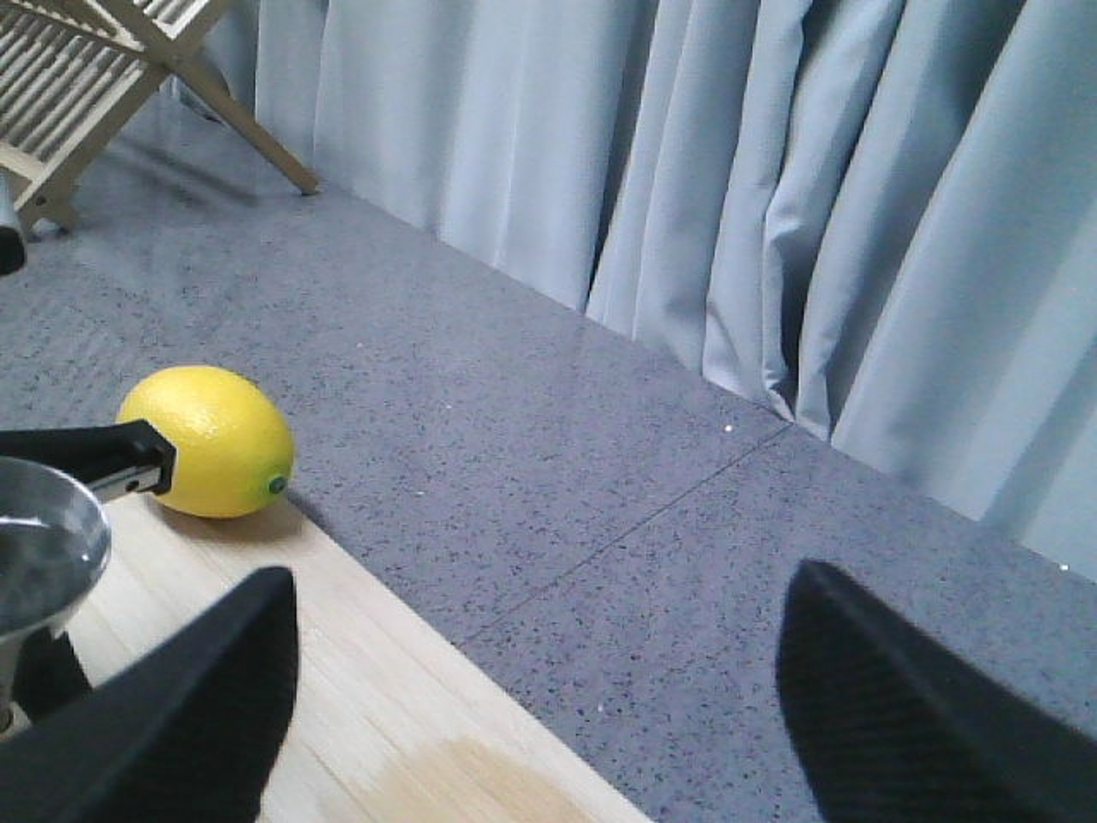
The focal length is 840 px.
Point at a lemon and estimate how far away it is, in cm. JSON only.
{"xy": [230, 436], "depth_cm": 35.8}
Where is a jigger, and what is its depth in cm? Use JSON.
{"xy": [62, 479], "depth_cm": 18.3}
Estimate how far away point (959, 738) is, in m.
0.073
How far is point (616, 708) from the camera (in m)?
0.362
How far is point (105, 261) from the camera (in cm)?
64.2
